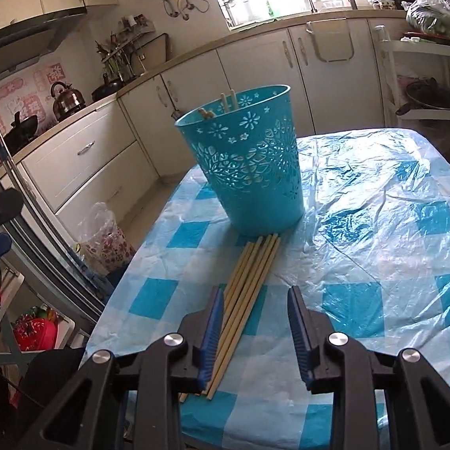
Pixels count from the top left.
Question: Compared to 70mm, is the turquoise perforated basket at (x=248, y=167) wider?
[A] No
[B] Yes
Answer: [B]

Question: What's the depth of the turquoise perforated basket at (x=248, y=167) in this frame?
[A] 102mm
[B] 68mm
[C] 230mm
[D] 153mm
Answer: [C]

